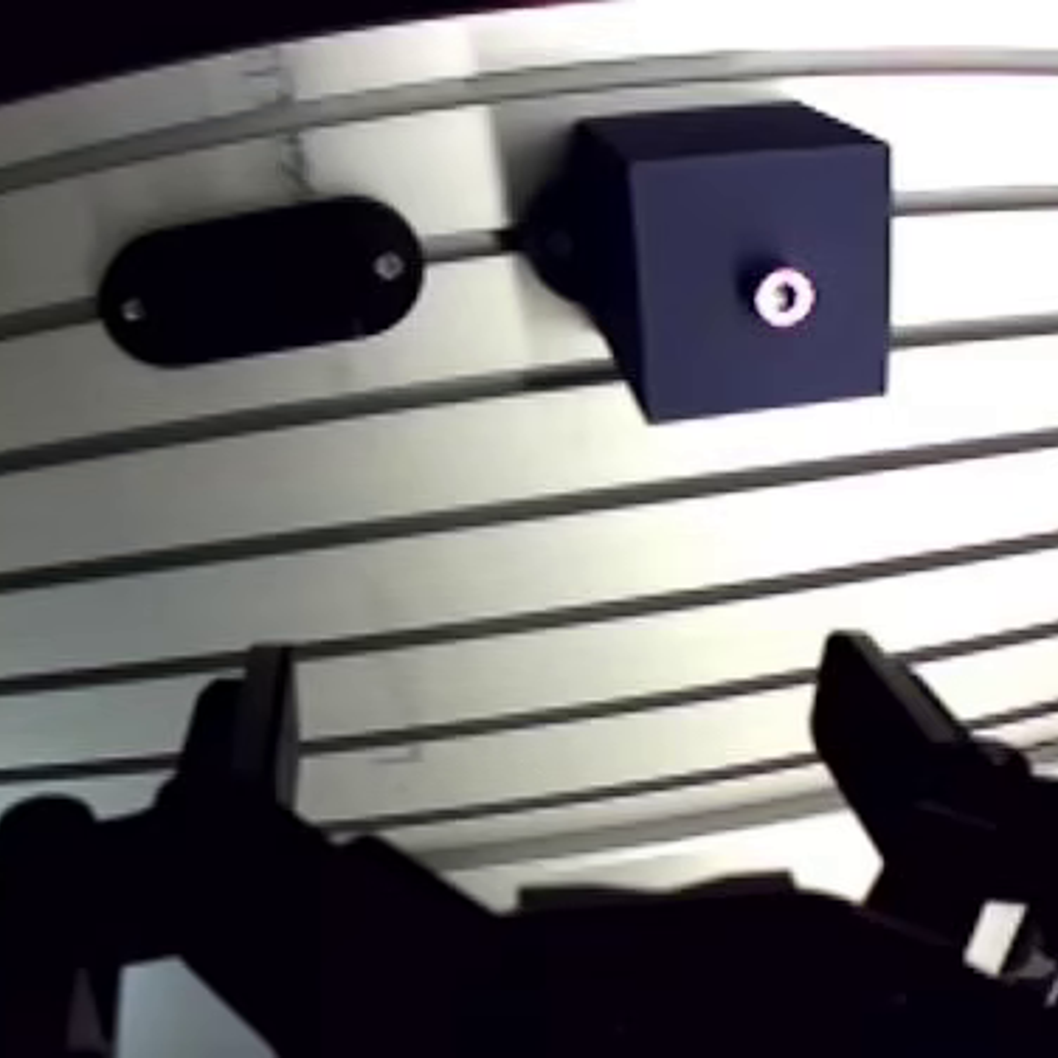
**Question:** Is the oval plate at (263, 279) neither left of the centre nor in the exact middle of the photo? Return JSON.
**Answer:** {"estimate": "no"}

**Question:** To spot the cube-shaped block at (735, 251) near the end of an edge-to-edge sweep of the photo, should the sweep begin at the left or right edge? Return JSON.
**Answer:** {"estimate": "left"}

